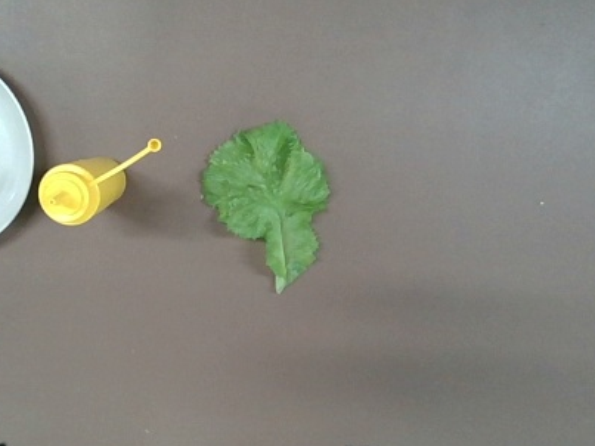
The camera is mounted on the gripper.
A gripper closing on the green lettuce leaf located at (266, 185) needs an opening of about 11.1 centimetres.
